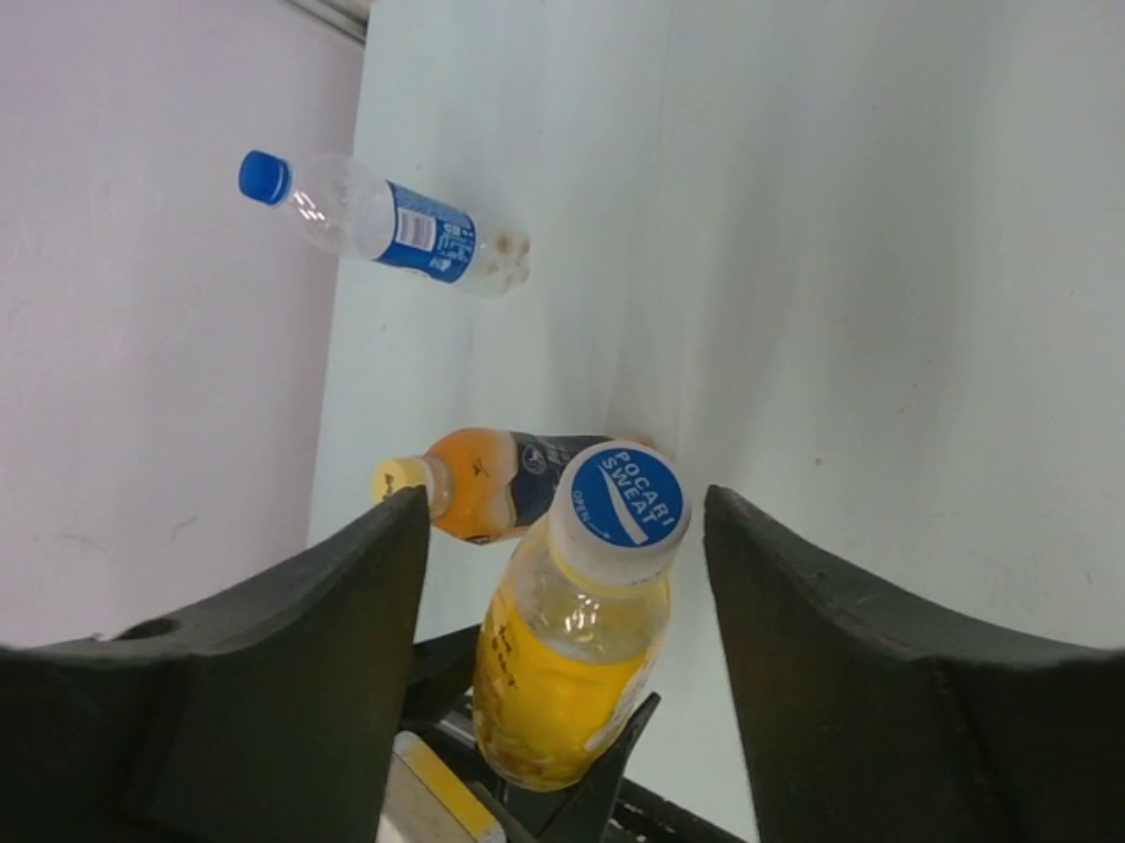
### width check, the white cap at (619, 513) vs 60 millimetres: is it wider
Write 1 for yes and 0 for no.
0

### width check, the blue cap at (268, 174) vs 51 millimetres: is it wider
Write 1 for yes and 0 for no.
0

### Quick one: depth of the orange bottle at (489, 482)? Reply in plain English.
The orange bottle at (489, 482) has a depth from the camera of 364 millimetres.

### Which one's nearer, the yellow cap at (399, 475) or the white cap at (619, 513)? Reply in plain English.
Looking at the yellow cap at (399, 475) and the white cap at (619, 513), what sits nearer the lens is the white cap.

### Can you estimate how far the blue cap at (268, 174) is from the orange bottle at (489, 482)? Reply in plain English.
The segment joining the orange bottle at (489, 482) and the blue cap at (268, 174) has a length of 246 millimetres.

